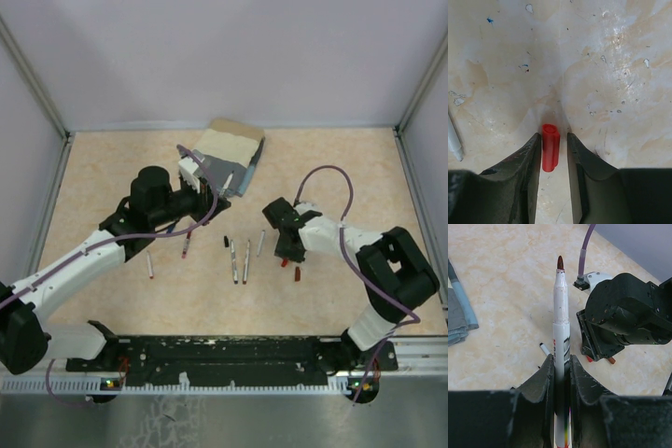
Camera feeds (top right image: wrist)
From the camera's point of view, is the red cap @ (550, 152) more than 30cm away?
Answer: No.
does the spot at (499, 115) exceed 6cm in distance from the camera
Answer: Yes.
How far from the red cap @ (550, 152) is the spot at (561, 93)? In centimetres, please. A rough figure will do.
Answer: 5cm.
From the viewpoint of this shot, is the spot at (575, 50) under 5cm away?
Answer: No.
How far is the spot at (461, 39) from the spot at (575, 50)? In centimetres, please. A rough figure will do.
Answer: 8cm.
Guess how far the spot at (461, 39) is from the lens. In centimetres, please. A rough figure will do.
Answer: 12cm.
